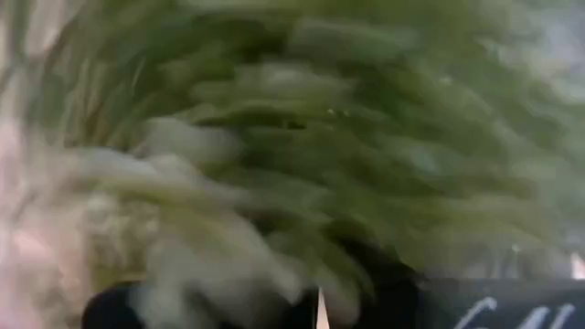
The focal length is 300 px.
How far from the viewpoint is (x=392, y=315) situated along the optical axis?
4.5 centimetres

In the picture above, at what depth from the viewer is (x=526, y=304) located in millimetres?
36

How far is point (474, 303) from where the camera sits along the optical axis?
3.6 cm

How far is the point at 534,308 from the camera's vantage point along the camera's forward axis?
0.118ft

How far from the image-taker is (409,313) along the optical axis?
0.133 ft
